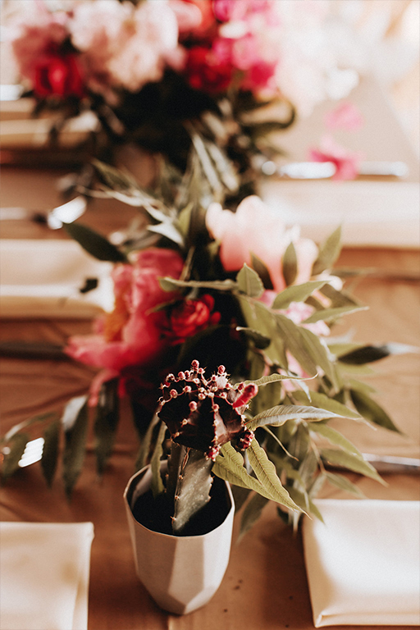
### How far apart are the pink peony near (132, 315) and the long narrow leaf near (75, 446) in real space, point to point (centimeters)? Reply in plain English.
Around 10.3 centimeters.

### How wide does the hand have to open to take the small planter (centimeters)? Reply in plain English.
Around 5.5 centimeters, I'd say.

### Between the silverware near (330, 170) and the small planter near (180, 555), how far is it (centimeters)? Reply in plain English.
Somewhere around 59.0 centimeters.

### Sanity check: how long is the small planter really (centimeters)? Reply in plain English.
Roughly 8.3 centimeters at its longest.

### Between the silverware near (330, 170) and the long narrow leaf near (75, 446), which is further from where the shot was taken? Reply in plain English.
The silverware is further.

